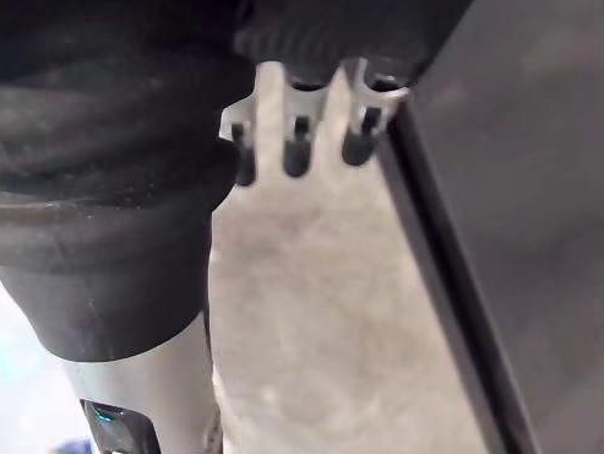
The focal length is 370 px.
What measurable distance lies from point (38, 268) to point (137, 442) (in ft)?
0.13

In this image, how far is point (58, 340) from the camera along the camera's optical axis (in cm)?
6.0

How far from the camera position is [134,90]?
0.04 meters

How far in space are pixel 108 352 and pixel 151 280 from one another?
15mm

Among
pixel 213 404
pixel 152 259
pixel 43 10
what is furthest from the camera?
pixel 213 404

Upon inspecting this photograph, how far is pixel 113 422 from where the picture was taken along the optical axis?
6.6cm

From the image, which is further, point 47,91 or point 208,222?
point 208,222

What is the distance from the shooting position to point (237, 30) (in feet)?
0.19

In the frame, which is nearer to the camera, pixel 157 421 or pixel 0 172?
pixel 0 172

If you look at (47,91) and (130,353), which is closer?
(47,91)

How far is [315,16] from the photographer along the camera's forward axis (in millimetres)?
66

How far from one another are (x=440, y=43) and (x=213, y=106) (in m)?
0.06

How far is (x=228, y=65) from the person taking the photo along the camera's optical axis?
5.5cm

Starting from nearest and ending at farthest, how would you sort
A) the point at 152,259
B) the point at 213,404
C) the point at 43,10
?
the point at 43,10
the point at 152,259
the point at 213,404

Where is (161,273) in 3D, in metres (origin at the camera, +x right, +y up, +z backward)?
(-0.023, -0.008, -0.059)

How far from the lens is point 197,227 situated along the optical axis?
0.202 feet

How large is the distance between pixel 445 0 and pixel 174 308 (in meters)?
0.08

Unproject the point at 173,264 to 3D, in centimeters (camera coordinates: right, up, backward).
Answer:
(-2.1, -0.6, -6.0)

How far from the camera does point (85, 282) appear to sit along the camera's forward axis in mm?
54

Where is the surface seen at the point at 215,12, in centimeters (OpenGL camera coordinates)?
(-1.2, 2.9, -4.9)

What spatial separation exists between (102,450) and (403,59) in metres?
0.11

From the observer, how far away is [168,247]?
5.8 cm
